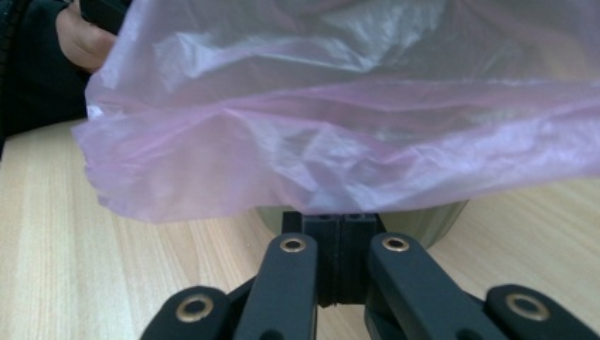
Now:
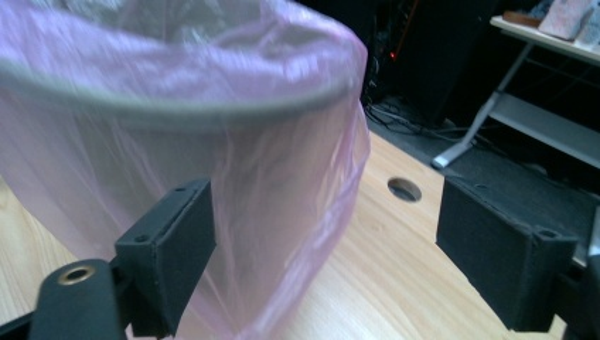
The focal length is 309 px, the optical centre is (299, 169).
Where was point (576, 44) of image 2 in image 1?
out of view
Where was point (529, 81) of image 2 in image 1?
out of view
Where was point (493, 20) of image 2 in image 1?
out of view
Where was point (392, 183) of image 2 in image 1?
out of view
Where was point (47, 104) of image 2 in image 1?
moved
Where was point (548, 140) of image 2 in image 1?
out of view
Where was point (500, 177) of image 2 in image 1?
out of view
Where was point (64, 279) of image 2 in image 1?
on the gripper
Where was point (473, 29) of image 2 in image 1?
out of view
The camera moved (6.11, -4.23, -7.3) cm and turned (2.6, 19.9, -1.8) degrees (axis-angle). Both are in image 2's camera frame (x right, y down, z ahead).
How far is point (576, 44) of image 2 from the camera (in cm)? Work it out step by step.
In image 1: out of view, so can't triangulate
Depth ≈ 109.6 cm
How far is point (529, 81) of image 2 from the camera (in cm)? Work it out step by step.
In image 1: out of view, so can't triangulate
Depth ≈ 161.5 cm
